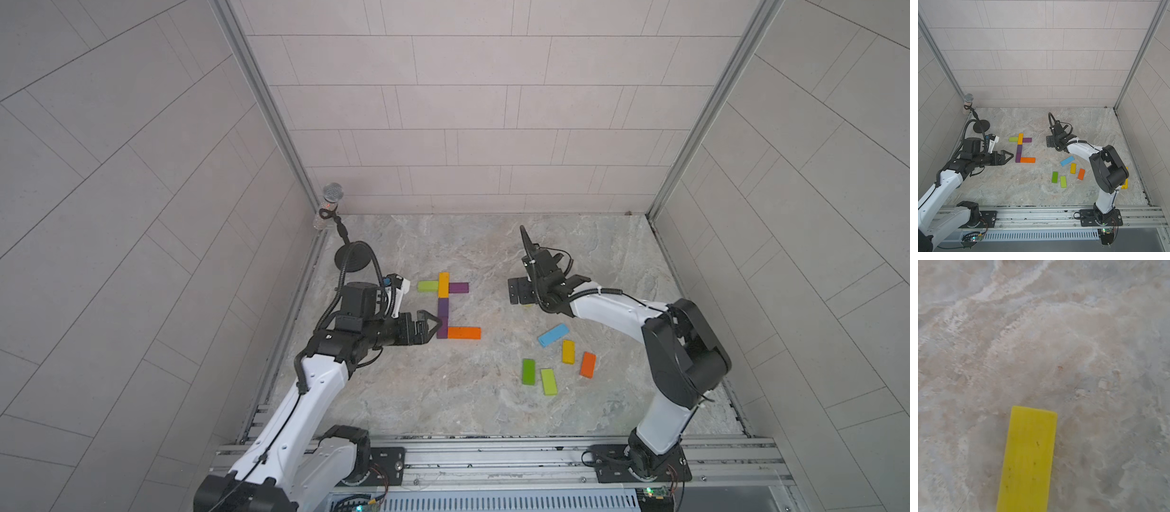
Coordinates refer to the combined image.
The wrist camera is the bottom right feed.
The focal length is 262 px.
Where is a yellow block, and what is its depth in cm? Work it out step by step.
Pixel: (1023, 492)
Edges: (999, 489), (1048, 496)
Size in pixels = √((1048 − 999)² + (496 − 489)²) = 49 px
Actual size ≈ 2.9 cm
Distance from the camera = focal length × actual size ÷ size in pixels = 262 × 2.9 ÷ 49 = 15.5 cm
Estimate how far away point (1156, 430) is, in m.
0.17
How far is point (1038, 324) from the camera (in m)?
0.19
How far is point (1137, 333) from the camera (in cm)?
18.9
